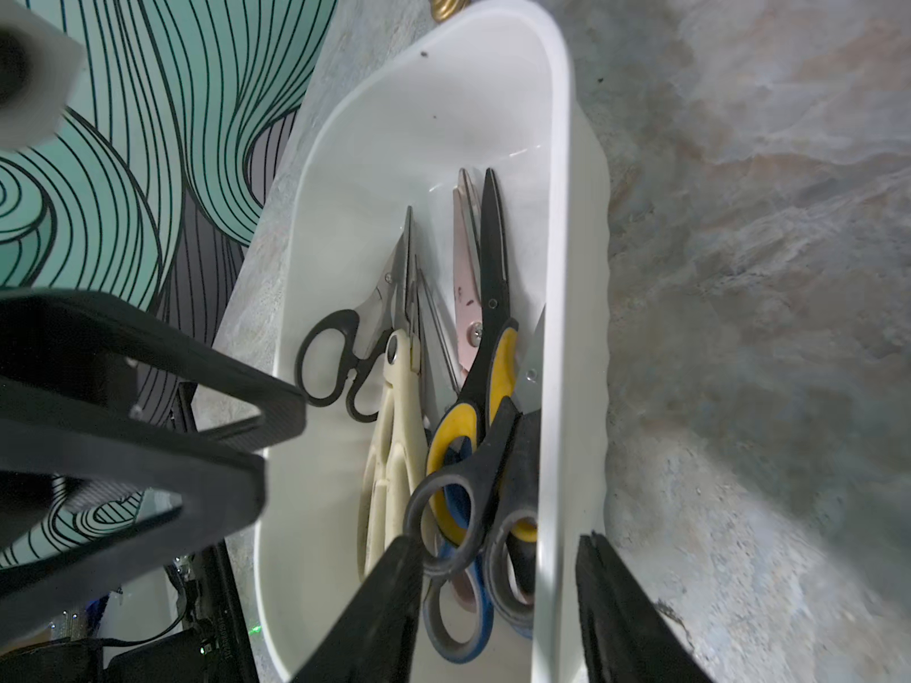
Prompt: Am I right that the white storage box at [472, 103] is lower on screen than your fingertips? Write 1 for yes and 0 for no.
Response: 0.

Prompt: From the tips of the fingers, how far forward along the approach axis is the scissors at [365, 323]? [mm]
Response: 142mm ahead.

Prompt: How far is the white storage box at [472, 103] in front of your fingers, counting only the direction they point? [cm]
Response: 14cm.

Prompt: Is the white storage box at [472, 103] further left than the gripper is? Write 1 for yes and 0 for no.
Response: 1

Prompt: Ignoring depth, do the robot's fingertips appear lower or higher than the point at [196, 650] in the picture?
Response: In the picture, the robot's fingertips appear higher than the point at [196, 650].

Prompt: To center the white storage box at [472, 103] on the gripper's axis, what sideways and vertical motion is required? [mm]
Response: It's 11mm left and 99mm up.

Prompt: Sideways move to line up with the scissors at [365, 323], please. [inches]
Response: Looks like 3in left.

